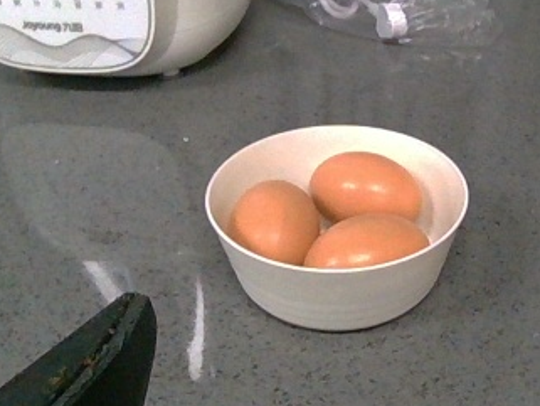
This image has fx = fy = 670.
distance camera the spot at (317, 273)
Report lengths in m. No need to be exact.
0.26 metres
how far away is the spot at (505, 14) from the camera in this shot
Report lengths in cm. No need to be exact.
61 centimetres
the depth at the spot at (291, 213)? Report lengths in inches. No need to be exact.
12 inches
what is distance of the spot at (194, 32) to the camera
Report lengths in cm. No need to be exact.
50 centimetres
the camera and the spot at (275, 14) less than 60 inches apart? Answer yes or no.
yes
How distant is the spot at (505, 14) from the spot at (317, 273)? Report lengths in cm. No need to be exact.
46 centimetres
